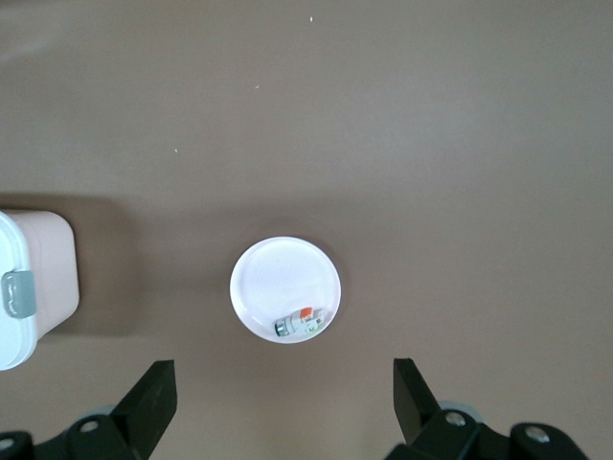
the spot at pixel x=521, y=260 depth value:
594mm
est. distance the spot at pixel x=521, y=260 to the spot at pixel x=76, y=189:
755mm
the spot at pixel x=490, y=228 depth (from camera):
590mm
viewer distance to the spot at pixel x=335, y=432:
673mm
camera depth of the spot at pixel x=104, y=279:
658mm
